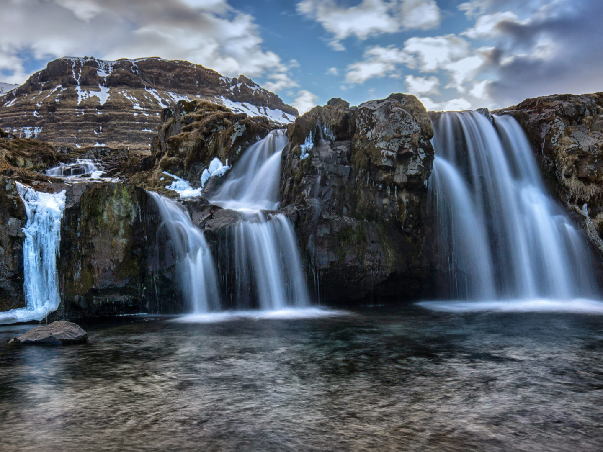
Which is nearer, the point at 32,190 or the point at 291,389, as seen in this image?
the point at 291,389

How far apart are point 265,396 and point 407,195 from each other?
13048mm

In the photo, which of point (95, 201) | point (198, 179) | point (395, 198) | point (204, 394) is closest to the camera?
point (204, 394)

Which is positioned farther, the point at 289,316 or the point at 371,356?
the point at 289,316

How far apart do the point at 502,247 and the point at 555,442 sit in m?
15.0

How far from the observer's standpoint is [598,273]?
18895mm

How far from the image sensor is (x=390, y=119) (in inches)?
727

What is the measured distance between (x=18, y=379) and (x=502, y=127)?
21.5m

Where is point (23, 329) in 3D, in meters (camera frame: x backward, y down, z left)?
(-13.38, 3.43, 9.23)

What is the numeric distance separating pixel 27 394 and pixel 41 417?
1.38m

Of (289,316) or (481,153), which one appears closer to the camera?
(289,316)

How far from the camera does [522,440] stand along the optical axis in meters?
5.73

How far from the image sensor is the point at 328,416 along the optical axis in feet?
21.3

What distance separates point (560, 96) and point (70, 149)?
41.8 metres

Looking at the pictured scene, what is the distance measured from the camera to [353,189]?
18.8 meters

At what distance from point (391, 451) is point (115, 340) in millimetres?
9006

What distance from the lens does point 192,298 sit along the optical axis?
16466mm

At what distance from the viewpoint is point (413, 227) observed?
18930 millimetres

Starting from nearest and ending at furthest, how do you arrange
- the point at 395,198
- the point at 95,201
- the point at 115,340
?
the point at 115,340
the point at 95,201
the point at 395,198

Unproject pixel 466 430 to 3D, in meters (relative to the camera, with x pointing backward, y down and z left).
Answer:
(-6.02, 2.79, -2.24)

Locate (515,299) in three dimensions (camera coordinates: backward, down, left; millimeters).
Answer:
(-18984, 3126, -9085)

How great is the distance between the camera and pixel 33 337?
443 inches

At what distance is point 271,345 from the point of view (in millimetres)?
11323
